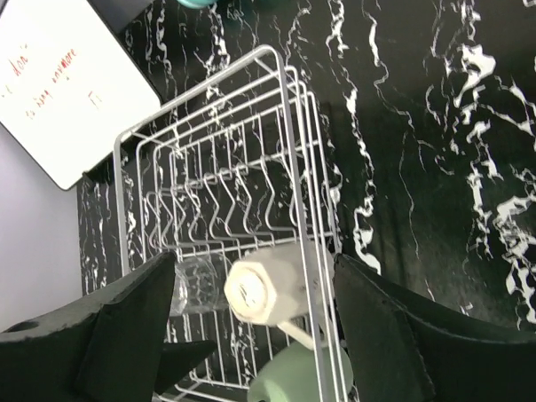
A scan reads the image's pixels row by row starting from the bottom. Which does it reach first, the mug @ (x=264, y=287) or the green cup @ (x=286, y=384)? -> The green cup
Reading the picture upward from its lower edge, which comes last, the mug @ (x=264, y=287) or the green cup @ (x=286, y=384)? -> The mug
